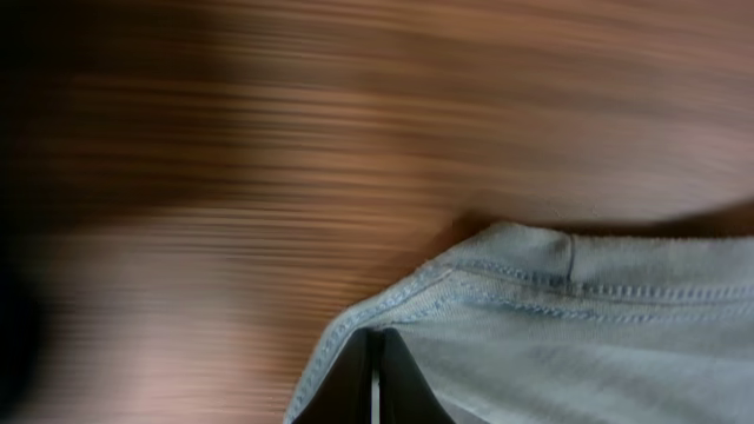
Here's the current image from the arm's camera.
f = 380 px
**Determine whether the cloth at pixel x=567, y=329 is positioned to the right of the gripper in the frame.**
yes

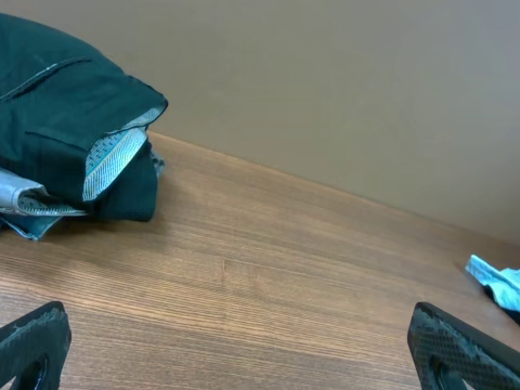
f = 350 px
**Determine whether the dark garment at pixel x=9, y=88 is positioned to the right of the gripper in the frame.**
no

